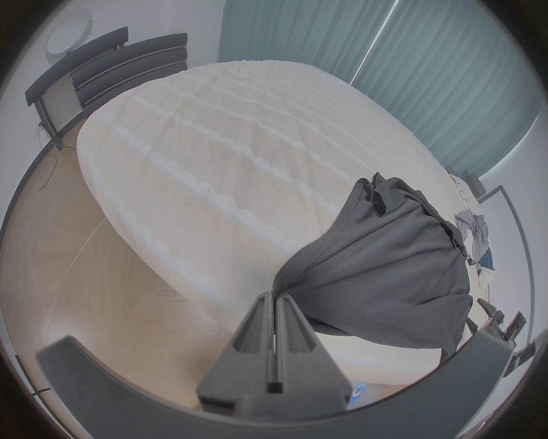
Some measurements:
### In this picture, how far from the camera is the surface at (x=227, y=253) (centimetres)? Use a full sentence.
The estimated depth of the surface at (x=227, y=253) from the camera is 13 centimetres.

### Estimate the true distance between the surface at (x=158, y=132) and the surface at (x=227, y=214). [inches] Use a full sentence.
distance from the surface at (x=158, y=132) to the surface at (x=227, y=214) is roughly 7 inches

